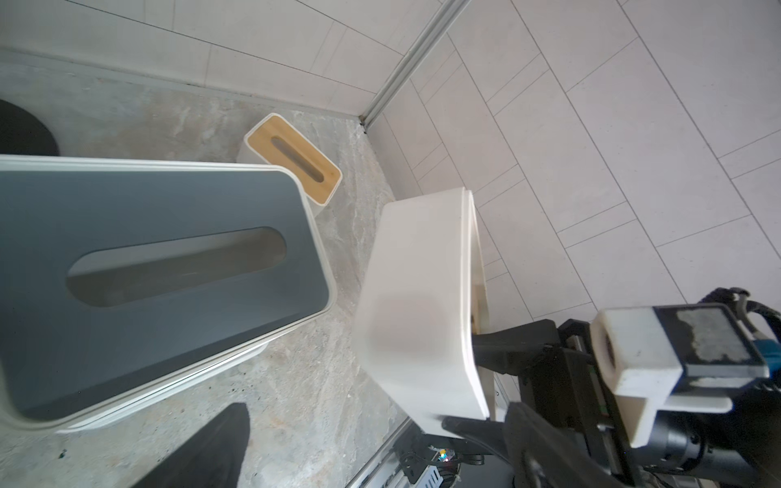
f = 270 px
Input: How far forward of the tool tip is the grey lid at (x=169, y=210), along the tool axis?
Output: 4.0 inches
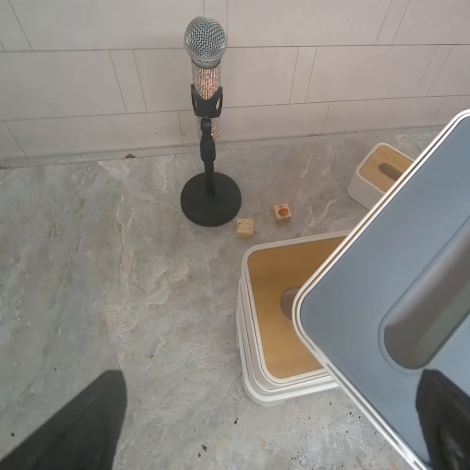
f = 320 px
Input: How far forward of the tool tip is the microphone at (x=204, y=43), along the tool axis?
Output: 13.8 inches
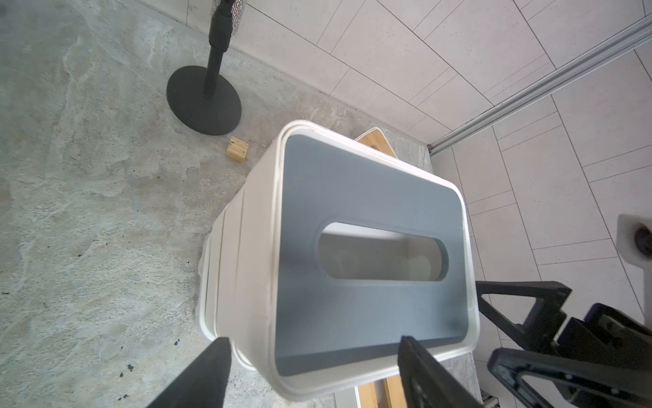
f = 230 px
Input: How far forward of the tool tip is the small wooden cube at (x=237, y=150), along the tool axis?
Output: 12.5 inches
